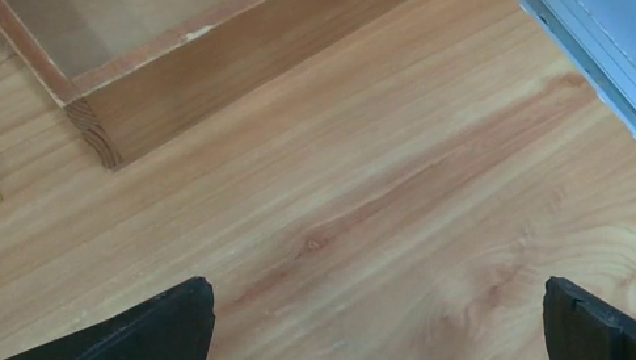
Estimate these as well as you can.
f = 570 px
Q: depth check: the spot at pixel <193, 317> vs the spot at pixel <454, 321>, which is farther
A: The spot at pixel <454, 321>
Q: depth check: the spot at pixel <188, 304> vs the spot at pixel <129, 248>, which is farther
A: The spot at pixel <129, 248>
Q: depth check: the spot at pixel <20, 283> vs the spot at pixel <557, 74>, which is farther
A: The spot at pixel <557, 74>
Q: How far is the spot at pixel <42, 121> from where the picture was taken?
A: 22.4cm
Q: Estimate how far the spot at pixel <188, 304> lies from the spot at pixel <454, 321> in the physical scene.
A: 10.6cm
Q: What distance is there between the spot at pixel <193, 317> and the spot at pixel <129, 248>?
A: 7.7cm
Q: Let me check the distance from the spot at pixel <20, 283> to the spot at pixel <557, 74>.
A: 22.8cm
